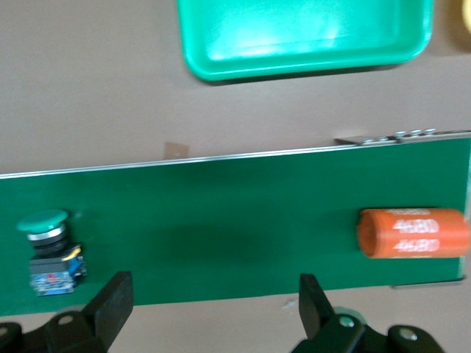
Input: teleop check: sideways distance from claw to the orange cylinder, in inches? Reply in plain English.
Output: 5.8 in to the right to line up with the orange cylinder.
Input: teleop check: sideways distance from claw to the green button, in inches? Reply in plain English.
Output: 6.6 in to the left to line up with the green button.
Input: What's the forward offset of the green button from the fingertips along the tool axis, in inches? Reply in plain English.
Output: 4.0 in forward.
